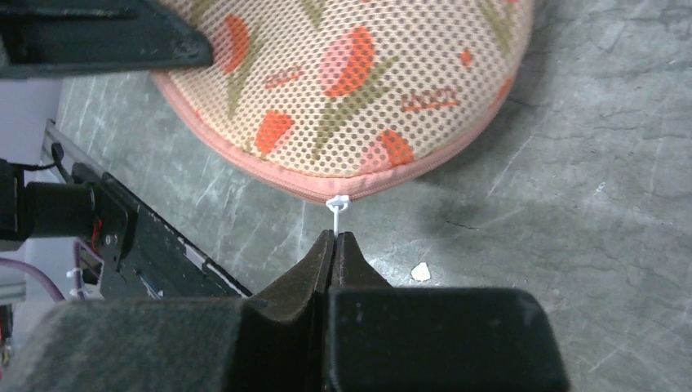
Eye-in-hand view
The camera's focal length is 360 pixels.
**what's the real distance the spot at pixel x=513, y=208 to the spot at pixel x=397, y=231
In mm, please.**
58 mm

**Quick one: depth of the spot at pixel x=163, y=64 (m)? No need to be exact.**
0.17 m

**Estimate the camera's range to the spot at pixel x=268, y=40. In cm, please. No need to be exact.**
16 cm

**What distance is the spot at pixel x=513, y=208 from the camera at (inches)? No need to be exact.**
6 in

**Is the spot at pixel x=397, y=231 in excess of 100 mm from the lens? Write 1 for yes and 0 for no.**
1

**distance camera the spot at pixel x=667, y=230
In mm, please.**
122 mm

